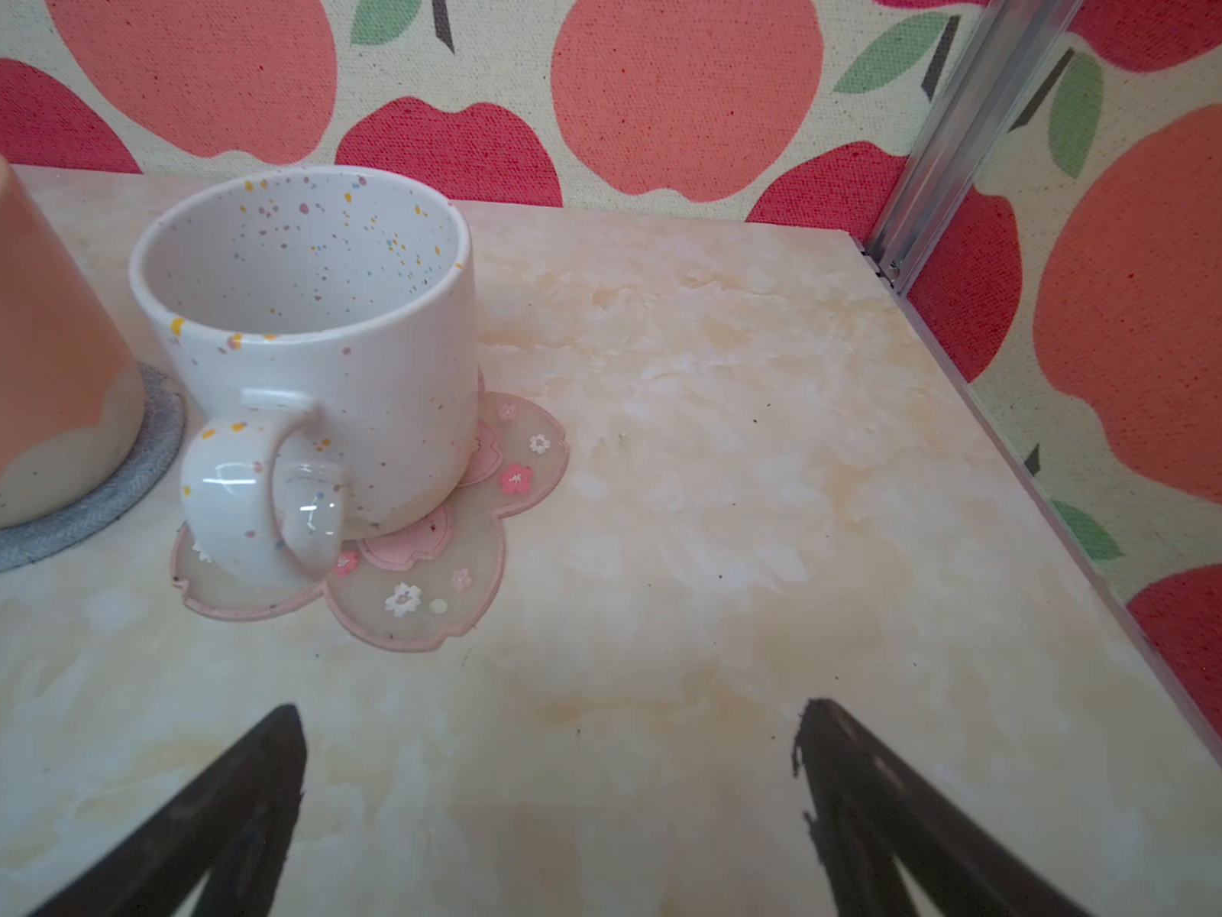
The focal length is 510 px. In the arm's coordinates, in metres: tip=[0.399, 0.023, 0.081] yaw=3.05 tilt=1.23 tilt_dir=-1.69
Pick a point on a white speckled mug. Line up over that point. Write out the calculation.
White speckled mug: pixel (321, 350)
Going straight down, the gripper lands at: (529, 812)
Error right in the picture ~ -0.055 m
Error up in the picture ~ 0.068 m
Picture right, in the arm's axes = (cos(yaw), sin(yaw)) = (cos(3.05), sin(3.05)) = (-0.996, 0.091)
Picture up, in the arm's axes = (-sin(yaw), cos(yaw)) = (-0.091, -0.996)
Move = error right * picture right + error up * picture up = -0.055 * (-0.996, 0.091) + 0.068 * (-0.091, -0.996) = (0.049, -0.073) m
Goal = tip + move = (0.399, 0.023) + (0.049, -0.073) = (0.448, -0.050) m
Length of the move = sqrt(0.049**2 + (-0.073)**2) = 0.088 m
Lined up already (within 0.02 m)? 0.088 >= 0.02, so no
